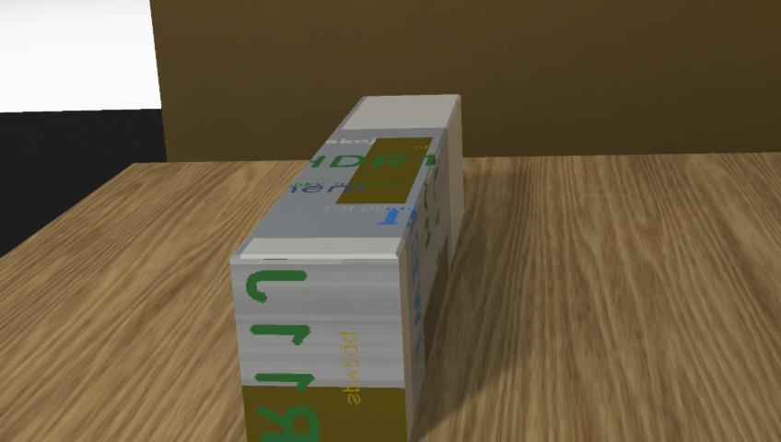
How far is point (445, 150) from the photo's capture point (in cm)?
34.7

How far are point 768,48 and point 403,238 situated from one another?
372 mm

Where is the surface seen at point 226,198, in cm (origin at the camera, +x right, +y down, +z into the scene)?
(-6.9, -0.9, 46.2)

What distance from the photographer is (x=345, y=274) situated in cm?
23.9

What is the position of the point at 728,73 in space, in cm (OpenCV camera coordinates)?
(17.3, -7.6, 56.2)

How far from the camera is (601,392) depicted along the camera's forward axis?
0.895ft

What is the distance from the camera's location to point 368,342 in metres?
0.243

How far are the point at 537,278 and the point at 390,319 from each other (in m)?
0.121

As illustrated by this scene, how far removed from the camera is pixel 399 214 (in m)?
0.265

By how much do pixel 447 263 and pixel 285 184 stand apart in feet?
0.481

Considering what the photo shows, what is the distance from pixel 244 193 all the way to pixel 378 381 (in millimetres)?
235

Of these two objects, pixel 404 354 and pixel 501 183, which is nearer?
pixel 404 354

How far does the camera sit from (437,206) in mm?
320

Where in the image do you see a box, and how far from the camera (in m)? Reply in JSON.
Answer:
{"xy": [352, 277], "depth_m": 0.239}

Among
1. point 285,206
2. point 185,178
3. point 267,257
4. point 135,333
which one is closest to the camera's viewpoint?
point 267,257

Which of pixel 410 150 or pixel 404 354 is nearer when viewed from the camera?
pixel 404 354

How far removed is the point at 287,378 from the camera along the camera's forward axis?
9.79 inches

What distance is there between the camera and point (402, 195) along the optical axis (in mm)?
281
